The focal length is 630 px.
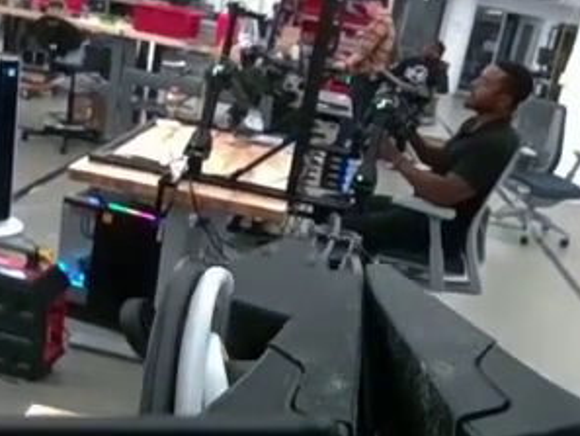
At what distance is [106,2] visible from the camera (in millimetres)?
5158

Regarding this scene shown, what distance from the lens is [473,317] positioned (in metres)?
3.451

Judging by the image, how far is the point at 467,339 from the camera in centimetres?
7.6

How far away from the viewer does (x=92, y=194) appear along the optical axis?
2.627m

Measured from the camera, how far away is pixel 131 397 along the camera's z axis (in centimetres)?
233.0

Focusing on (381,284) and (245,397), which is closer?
(245,397)

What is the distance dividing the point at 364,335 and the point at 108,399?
7.843 ft

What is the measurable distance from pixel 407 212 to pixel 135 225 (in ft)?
3.685

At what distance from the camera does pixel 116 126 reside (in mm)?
4952

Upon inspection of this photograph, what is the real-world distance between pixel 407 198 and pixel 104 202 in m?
1.252

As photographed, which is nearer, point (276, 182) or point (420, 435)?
point (420, 435)

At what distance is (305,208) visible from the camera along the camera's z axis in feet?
7.890

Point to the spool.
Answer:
(186,345)

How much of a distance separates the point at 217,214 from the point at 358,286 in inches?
86.78

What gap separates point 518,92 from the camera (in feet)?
8.549

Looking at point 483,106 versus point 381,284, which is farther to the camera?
point 483,106

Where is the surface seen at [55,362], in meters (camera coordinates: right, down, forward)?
(-0.886, 0.544, 2.437)

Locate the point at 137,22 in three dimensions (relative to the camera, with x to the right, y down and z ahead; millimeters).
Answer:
(-1196, -1537, 4909)
